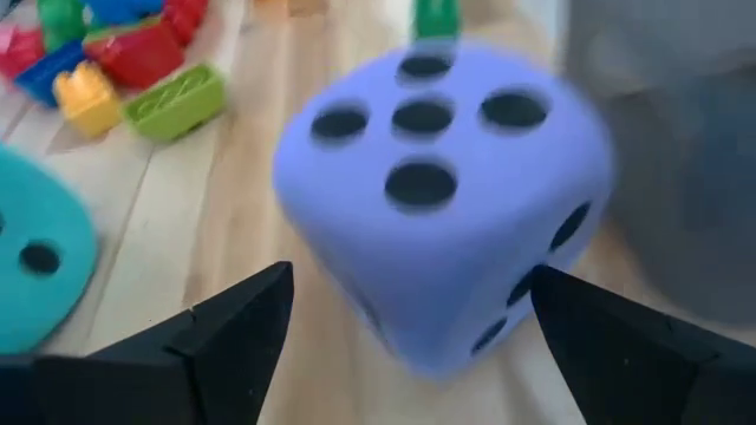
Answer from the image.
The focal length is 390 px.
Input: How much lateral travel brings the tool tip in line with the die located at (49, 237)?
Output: Left by 16.1 cm
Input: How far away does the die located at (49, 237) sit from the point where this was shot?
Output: 17.4 cm
